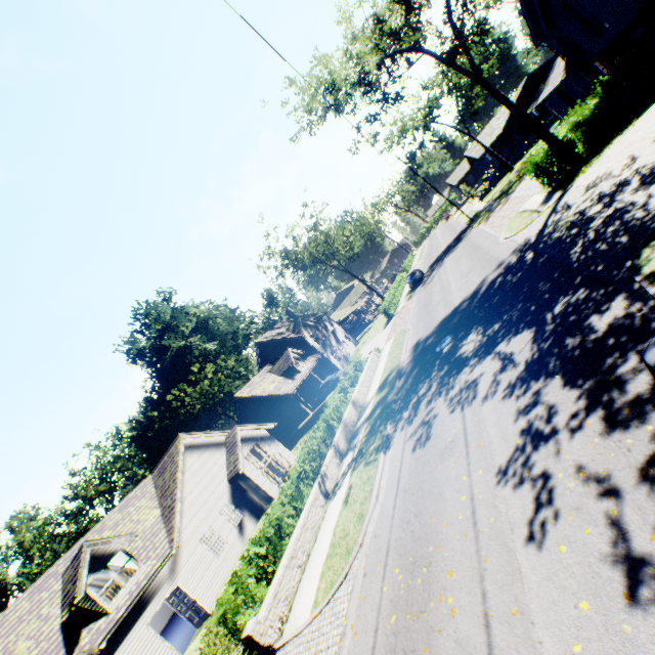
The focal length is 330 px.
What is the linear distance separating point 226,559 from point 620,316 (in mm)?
21929

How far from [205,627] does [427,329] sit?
19269 mm

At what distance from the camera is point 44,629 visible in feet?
48.8

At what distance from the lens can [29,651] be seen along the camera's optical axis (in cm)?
1410

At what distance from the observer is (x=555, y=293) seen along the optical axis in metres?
10.2

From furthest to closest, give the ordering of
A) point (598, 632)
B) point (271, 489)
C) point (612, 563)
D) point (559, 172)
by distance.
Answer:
point (271, 489) > point (559, 172) > point (612, 563) > point (598, 632)

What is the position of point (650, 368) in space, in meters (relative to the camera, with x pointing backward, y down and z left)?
(-4.59, 0.58, -4.53)

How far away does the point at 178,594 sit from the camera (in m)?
16.1

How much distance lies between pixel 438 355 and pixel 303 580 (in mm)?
10237

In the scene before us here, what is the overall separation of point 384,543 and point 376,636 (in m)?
2.06

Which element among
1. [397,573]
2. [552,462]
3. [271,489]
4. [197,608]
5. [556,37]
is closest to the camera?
[552,462]

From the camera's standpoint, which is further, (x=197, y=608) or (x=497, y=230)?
(x=497, y=230)

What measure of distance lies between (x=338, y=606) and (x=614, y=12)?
31.5 meters

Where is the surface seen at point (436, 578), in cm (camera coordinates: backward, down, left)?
(-623, 478, -207)

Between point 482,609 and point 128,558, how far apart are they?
19.1 m

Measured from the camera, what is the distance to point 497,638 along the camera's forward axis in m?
4.61

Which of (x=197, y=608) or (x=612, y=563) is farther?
(x=197, y=608)

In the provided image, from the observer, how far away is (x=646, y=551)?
3945 mm

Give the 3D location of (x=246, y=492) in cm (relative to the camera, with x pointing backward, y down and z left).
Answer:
(-2266, 1143, 563)

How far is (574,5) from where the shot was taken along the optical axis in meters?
20.1

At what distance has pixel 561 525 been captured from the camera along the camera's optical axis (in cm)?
500

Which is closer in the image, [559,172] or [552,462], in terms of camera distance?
[552,462]

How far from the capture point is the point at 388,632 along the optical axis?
20.5 ft
